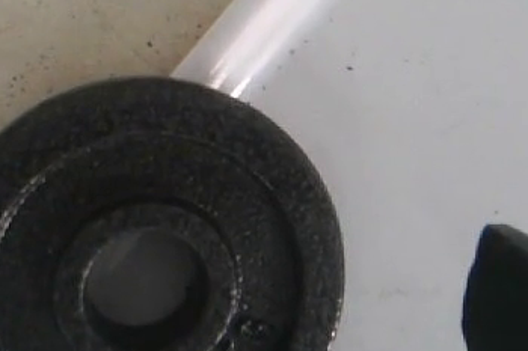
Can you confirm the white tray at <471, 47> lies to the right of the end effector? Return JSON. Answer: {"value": true}
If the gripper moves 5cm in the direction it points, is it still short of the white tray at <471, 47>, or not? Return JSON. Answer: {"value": true}
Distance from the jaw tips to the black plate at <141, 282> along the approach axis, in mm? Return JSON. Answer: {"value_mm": 46}
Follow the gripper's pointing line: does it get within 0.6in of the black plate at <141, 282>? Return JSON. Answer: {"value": false}
